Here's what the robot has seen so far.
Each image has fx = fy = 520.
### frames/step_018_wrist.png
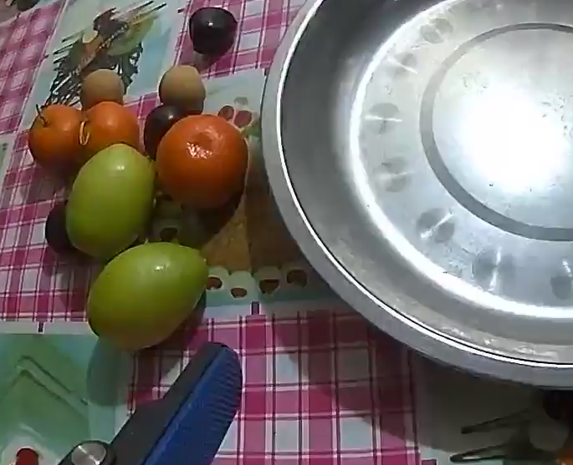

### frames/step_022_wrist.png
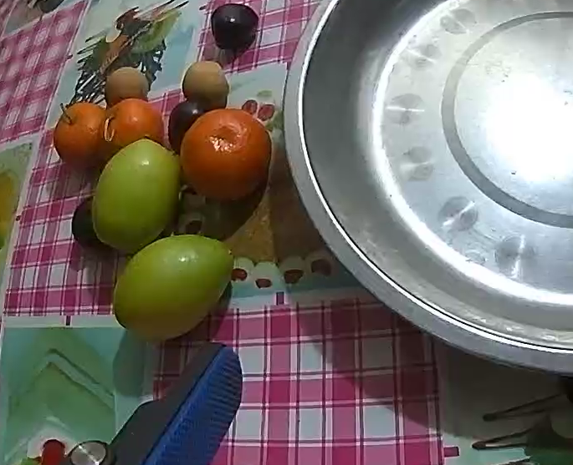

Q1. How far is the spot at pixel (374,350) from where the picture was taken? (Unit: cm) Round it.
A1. 19 cm.

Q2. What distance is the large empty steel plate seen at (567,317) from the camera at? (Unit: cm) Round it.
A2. 16 cm.

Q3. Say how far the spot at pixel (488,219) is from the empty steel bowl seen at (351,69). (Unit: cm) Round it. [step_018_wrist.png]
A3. 9 cm.

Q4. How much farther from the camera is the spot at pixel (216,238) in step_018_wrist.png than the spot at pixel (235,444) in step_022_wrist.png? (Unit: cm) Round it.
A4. 4 cm.

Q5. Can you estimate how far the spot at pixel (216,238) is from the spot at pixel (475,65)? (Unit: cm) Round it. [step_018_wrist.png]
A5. 14 cm.

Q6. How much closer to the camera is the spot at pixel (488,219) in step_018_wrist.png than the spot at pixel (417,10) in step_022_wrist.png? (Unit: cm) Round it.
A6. 4 cm.

